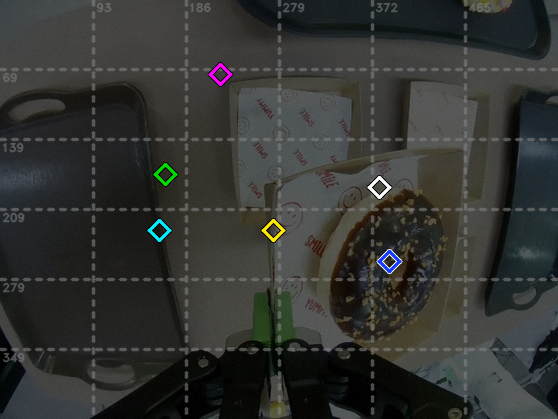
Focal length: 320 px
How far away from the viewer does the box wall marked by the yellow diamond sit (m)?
0.14
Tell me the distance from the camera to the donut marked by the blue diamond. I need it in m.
0.16
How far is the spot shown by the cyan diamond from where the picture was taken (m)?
0.33
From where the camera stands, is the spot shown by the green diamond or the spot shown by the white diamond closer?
spot shown by the white diamond
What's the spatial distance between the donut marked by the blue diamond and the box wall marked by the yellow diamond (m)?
0.06
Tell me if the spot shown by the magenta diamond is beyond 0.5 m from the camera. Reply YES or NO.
NO
